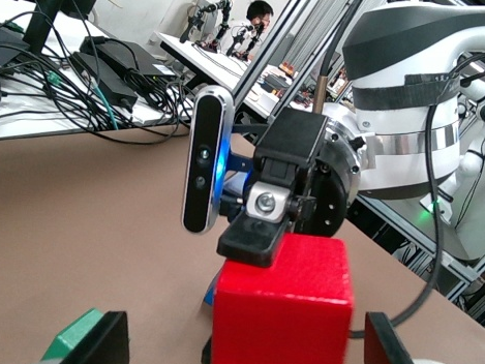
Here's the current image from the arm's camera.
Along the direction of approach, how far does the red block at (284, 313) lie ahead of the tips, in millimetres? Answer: 29 mm
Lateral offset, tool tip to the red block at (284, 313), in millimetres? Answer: 16 mm to the right
